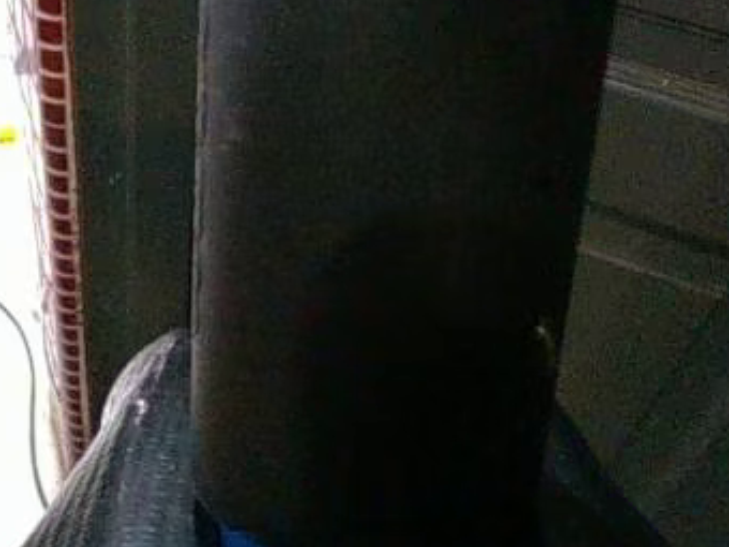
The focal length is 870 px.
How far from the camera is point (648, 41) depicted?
464 millimetres

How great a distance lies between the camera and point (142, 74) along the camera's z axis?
54.0 cm

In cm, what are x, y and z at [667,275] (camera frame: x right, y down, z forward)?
(17.7, 0.2, 54.1)

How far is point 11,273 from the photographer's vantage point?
1.093 meters

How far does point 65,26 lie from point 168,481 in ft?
1.646

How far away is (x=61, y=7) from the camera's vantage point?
49.7 cm

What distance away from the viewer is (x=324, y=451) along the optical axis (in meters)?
0.058

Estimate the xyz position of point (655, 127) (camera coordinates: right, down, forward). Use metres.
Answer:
(0.153, -0.077, 0.490)

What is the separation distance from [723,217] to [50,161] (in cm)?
41.4

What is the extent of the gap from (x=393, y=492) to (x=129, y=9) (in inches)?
19.79

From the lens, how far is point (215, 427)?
61mm

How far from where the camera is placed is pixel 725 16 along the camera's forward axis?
44.8 centimetres

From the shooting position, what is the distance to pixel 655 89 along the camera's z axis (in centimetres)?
47.7

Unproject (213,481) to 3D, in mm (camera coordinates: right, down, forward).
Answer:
(-11, 15, 62)

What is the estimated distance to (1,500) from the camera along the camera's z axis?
867 mm

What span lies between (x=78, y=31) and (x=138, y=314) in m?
0.252
